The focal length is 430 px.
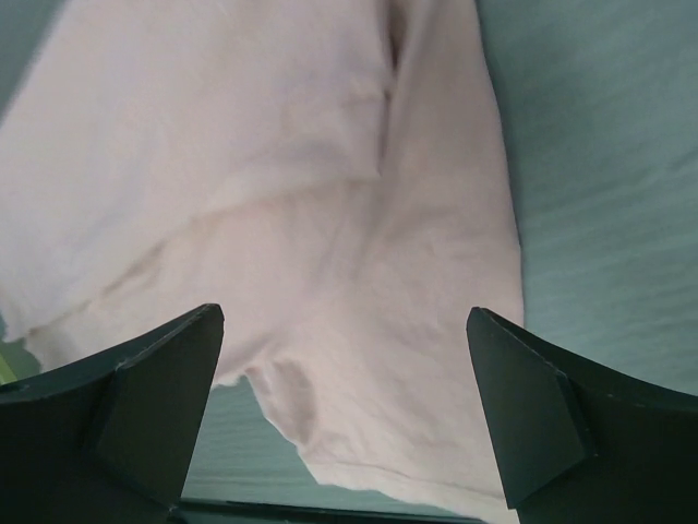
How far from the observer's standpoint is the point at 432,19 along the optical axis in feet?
0.601

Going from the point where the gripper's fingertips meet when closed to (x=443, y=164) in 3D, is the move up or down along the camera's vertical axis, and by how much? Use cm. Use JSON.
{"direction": "up", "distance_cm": 6.5}

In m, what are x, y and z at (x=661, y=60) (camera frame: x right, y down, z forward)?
(0.113, -0.073, 0.153)

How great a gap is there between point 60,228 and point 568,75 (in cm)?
42.8

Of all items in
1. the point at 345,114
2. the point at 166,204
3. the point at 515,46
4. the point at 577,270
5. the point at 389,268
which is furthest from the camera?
the point at 166,204

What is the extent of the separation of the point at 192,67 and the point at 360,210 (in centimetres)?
13.5

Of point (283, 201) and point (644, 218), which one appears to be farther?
point (283, 201)

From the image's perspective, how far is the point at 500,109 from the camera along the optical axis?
0.605 ft

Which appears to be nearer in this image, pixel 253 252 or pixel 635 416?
pixel 635 416

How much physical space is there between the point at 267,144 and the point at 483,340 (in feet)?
0.571

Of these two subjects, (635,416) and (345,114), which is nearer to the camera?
(635,416)

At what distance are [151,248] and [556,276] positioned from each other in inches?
11.56

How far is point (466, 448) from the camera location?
0.264 metres

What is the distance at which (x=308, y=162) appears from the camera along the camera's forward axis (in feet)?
0.789

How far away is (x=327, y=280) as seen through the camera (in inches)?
10.47

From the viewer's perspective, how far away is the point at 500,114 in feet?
0.607

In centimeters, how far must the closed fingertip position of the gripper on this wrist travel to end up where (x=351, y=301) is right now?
11.4

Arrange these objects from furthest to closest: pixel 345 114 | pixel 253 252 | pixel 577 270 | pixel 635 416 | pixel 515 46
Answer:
pixel 253 252
pixel 345 114
pixel 577 270
pixel 515 46
pixel 635 416

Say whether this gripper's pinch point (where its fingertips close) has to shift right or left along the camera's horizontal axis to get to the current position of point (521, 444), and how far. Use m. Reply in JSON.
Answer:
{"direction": "right", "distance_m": 0.044}

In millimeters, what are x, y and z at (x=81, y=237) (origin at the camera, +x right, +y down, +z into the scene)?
(-245, -22, 385)

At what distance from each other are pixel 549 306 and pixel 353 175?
119 mm

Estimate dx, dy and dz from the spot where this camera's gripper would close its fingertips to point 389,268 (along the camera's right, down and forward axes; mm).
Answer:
(25, -14, 92)

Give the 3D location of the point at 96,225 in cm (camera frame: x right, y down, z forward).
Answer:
(-22.0, -3.1, 36.6)

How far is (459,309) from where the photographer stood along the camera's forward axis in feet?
0.753

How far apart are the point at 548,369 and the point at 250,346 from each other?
0.269 meters

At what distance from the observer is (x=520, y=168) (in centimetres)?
18.9

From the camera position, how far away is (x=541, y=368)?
9.3 centimetres
